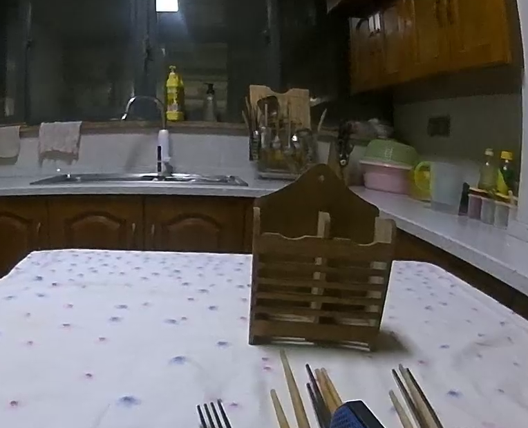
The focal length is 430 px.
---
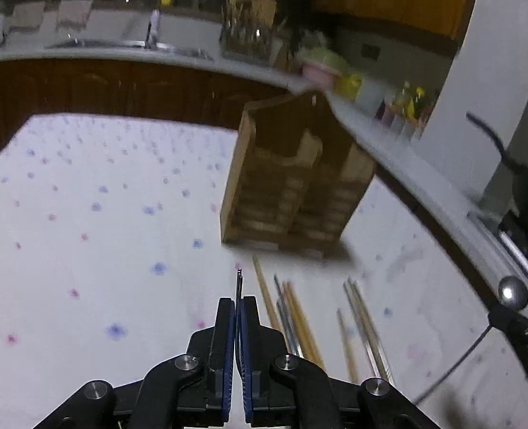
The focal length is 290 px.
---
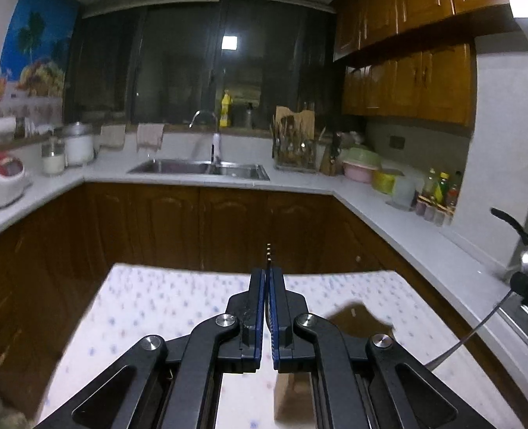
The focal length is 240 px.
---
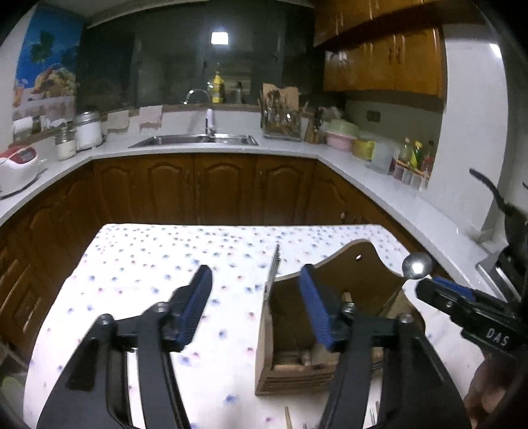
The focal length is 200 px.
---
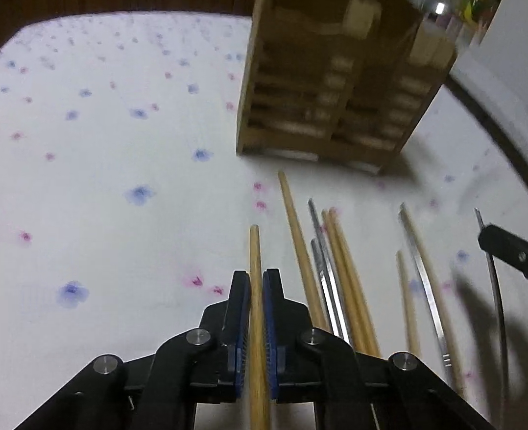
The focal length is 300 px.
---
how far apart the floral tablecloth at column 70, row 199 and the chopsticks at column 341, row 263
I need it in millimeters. 188 mm
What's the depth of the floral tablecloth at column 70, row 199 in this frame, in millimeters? 175 mm
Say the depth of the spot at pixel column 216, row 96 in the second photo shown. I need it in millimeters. 1256 mm
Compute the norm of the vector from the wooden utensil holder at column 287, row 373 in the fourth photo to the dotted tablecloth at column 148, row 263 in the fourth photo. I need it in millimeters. 320 mm
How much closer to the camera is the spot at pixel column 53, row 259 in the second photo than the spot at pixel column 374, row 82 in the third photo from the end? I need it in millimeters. 1011 mm
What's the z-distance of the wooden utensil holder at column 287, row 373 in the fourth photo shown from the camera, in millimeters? 116 mm
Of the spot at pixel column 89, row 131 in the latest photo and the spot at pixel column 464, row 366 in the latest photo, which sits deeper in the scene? the spot at pixel column 89, row 131 in the latest photo
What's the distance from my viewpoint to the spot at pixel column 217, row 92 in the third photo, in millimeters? 1669 mm
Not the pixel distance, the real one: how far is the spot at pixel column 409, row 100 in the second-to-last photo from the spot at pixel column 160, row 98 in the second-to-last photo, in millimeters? 1863 mm
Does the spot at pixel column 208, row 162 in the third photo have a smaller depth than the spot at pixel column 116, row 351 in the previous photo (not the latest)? no
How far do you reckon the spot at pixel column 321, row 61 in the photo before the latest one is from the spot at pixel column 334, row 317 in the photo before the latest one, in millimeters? 2079 mm
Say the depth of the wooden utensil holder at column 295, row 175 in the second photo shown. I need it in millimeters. 294 mm
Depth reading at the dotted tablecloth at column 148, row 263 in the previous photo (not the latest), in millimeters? 342 mm
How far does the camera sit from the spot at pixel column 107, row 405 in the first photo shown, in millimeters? 285 mm
